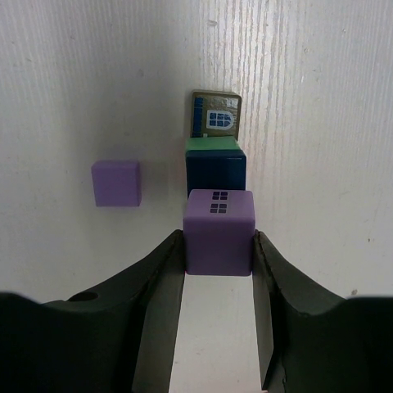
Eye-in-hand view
How far the fingers are from the green cube near x=210, y=145? Give it in metres.

0.054 m.

How far ahead of your fingertips is the loose purple cube near x=116, y=182, counting only the way the gripper faces? Give it in metres.

0.065 m.

The gripper tips — how far from the dark blue cube near x=214, y=172? Give it in metres.

0.033 m.

Identify whether the loose purple cube near x=116, y=182 is left or right of the gripper in the image.

Left.

